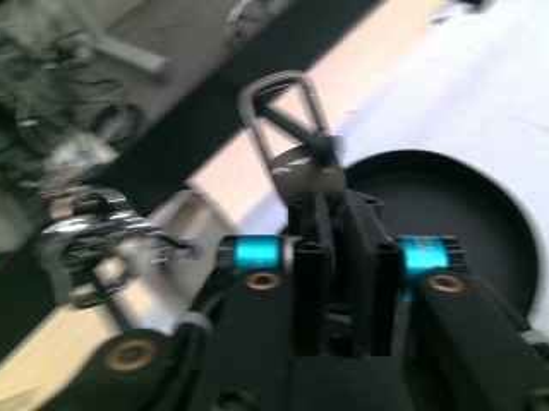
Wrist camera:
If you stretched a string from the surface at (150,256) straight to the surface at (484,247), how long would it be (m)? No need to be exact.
0.23
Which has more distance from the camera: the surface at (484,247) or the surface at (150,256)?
surface at (484,247)
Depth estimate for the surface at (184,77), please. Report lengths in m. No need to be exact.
1.42
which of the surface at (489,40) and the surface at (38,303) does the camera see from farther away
surface at (489,40)
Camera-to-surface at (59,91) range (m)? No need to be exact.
1.35
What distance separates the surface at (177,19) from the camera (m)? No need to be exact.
1.60
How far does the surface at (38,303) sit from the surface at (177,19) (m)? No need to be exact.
1.73
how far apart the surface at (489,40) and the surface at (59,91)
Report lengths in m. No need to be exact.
1.43
